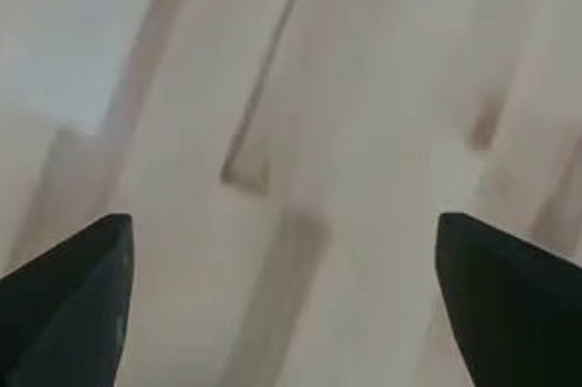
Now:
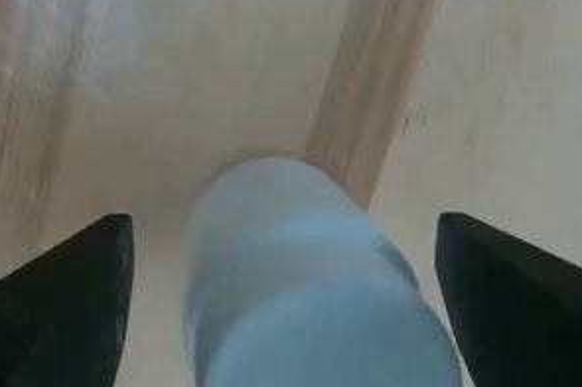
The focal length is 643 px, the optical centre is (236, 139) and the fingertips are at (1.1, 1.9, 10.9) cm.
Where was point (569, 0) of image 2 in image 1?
[397, 302]
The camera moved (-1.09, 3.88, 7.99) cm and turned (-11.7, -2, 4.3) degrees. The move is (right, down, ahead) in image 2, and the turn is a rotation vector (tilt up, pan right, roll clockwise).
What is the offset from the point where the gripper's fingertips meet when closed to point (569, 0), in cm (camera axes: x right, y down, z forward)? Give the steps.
In image 1: (397, 302)
Lens distortion: small
Corrected for the turn = (397, 302) rotated by (11.7, 2, -4.3) degrees = (423, 155)
Parallax in y = 155 - 0 = 155 px
Pixels from centre = 155 - 139 = 16 px
Depth = (focal length × move down - pixels from centre × move ahead) / parallax = (643 × 3.88 - 16 × 7.99) / 155 = (2494.84 - 127.84) / 155 = 2367 / 155 = 15.3 cm
Right of the camera = (x - centre x) × depth / focal length = (569 - 236) × 15.3 / 643 = 7.9 cm
Down from the camera = (y - centre y) × depth / focal length = (0 - 139) × 15.3 / 643 = -3.3 cm
From the fingertips = (right, down, depth) - fingertips = (7.9, -3.3, 15.3) - (1.1, 1.9, 10.9) = (6.8, -5.2, 4.4) cm
Would the fingertips close on that exact spot? no
